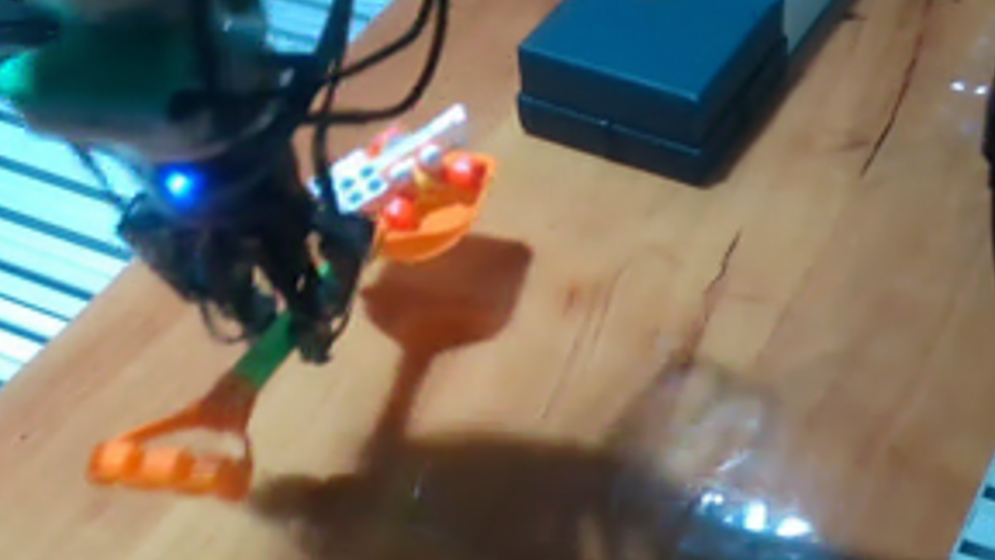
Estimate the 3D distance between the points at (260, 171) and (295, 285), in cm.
8.6
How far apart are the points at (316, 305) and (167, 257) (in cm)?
8.0
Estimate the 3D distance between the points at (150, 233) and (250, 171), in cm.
10.5
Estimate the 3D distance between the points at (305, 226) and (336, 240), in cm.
1.7
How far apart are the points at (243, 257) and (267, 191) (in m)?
0.07
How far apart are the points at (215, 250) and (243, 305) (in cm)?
5.8
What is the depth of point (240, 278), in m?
0.85
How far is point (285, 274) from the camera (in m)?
0.81
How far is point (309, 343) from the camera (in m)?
0.86
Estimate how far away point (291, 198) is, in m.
0.77
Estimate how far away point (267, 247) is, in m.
0.79
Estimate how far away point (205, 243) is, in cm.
79.5
